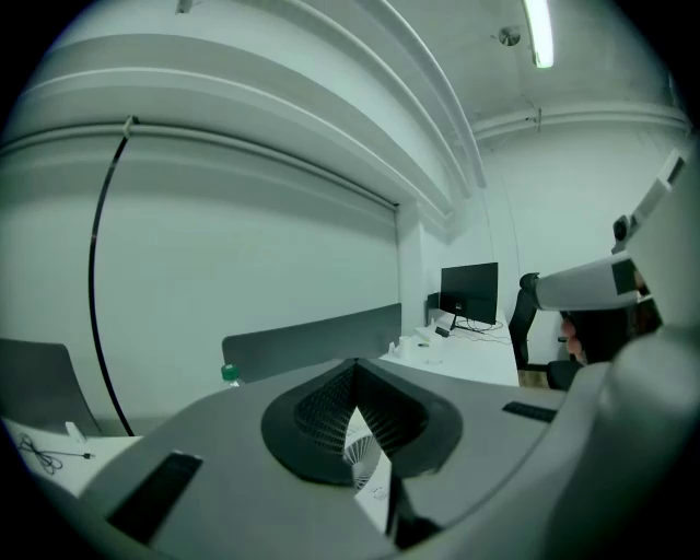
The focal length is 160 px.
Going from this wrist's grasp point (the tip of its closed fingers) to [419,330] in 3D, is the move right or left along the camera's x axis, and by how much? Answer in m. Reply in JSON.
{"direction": "right", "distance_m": 0.426}

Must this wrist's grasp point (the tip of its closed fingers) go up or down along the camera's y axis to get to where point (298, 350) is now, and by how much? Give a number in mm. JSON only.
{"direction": "down", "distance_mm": 156}

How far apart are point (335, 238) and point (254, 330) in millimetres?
606

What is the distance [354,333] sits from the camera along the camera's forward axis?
2.001ft

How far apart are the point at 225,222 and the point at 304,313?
0.510 metres

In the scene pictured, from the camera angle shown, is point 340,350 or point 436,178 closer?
point 340,350

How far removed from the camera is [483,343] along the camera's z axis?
0.755m

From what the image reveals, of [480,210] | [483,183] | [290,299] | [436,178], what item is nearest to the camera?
[290,299]

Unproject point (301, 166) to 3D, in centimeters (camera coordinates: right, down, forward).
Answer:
(-27.0, -58.0, 74.5)

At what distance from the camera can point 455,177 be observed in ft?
3.871

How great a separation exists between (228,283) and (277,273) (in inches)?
7.95

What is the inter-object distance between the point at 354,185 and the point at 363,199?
0.427ft

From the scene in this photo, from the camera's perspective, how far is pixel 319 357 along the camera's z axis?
0.495 m

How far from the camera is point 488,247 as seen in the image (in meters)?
1.632

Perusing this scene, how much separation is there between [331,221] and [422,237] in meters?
0.764

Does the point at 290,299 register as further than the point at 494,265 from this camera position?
No

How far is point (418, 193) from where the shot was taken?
1279 millimetres

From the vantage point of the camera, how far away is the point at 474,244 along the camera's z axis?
1.742m

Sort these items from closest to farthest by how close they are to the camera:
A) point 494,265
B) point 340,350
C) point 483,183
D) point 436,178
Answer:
point 340,350 < point 494,265 < point 483,183 < point 436,178

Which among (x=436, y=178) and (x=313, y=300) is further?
(x=436, y=178)

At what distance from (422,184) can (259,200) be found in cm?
136.1

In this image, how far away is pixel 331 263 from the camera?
0.876 metres

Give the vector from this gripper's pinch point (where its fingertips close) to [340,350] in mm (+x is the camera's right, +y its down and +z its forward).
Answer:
(-52, 204, 448)

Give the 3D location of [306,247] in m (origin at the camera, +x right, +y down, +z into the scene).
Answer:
(-0.224, -0.147, 0.775)

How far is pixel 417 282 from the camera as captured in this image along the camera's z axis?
1.230 m

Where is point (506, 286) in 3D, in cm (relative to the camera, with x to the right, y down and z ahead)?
(174.6, 9.0, 148.0)

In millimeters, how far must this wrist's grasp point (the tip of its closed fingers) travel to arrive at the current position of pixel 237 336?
361
